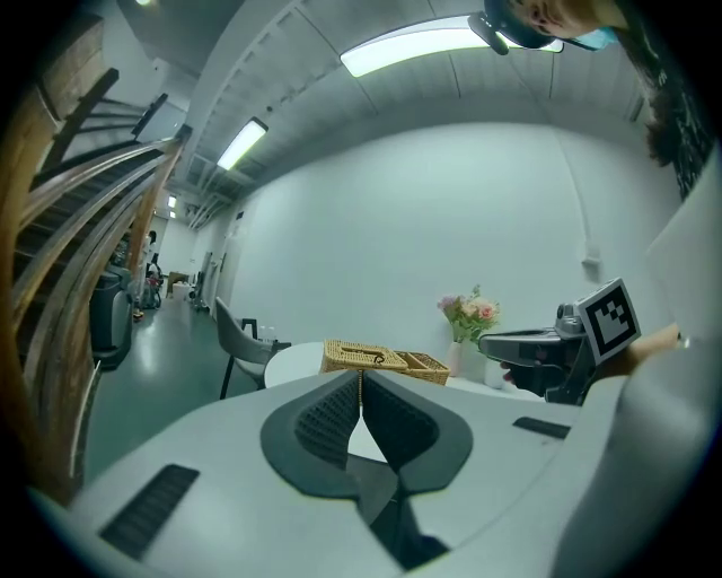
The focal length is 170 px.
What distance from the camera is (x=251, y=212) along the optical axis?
7.125 ft

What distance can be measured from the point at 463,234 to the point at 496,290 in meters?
0.308

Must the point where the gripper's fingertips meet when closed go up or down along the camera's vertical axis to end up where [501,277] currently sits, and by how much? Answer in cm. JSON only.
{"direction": "up", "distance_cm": 9.6}

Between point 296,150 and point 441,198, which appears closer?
point 441,198

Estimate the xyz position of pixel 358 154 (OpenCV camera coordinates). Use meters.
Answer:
(-0.020, -1.110, 1.219)

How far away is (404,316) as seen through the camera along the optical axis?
822 millimetres

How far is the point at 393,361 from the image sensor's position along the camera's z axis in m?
0.360

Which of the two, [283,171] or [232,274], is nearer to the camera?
[283,171]

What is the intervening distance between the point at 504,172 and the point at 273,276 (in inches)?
72.94

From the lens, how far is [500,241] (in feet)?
2.101

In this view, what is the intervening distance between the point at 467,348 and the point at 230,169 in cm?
349.0

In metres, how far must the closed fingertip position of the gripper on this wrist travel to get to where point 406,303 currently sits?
0.752

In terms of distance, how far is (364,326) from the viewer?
0.921 m

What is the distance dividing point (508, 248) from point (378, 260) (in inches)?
25.77

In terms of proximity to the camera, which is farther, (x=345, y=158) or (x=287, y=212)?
(x=287, y=212)

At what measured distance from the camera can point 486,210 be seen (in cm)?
68.7

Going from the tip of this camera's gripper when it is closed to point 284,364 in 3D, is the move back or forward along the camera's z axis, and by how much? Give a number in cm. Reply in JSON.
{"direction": "forward", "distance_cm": 31.4}

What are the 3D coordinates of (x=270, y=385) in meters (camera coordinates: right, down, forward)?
(-0.191, 0.209, 0.308)

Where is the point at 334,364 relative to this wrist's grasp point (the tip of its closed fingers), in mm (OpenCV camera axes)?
(-57, 93, 195)

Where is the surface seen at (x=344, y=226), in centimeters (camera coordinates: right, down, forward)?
(-10.9, -41.5, 113.2)

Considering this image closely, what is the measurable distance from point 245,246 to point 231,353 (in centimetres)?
178.7

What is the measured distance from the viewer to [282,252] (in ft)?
4.837

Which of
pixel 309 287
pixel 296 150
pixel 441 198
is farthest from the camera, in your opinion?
pixel 296 150

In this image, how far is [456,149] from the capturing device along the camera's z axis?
0.801 m

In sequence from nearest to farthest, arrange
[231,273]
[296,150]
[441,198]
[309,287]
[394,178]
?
[441,198] → [394,178] → [309,287] → [296,150] → [231,273]

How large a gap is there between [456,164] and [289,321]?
155.4 cm

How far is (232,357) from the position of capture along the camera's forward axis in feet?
3.356
